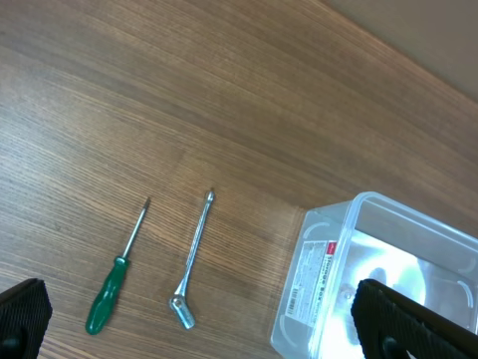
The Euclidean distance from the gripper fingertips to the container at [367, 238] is 373 mm.
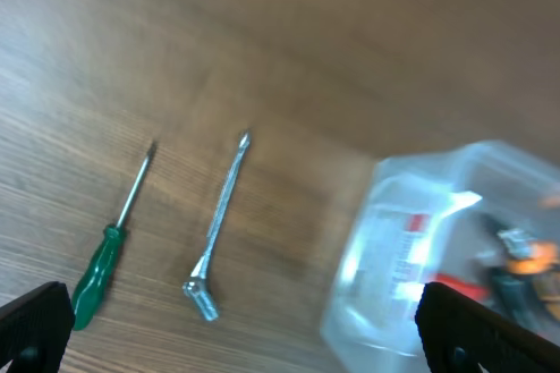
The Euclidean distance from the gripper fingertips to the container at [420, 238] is 166 mm.
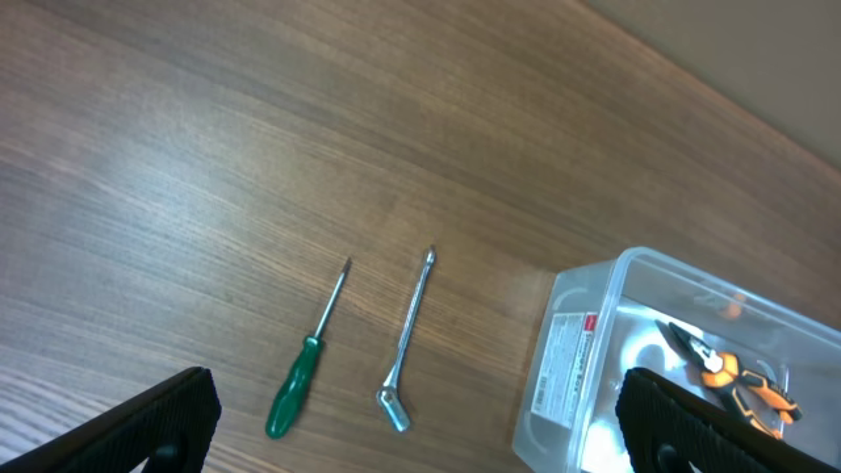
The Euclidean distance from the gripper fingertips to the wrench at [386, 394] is 249 mm.
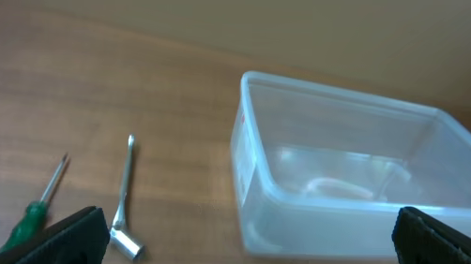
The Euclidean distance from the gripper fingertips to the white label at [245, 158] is 208 mm.
